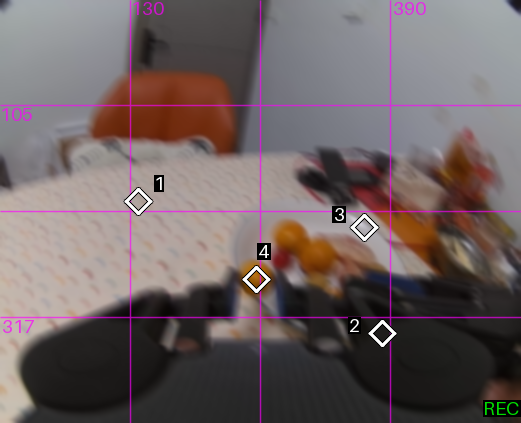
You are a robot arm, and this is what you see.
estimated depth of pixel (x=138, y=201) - 33.1 cm
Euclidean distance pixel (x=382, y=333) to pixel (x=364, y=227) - 27.6 cm
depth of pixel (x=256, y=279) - 14.6 cm
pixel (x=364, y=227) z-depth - 31.3 cm
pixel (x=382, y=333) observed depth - 6.0 cm
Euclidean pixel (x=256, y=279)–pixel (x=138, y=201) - 26.4 cm
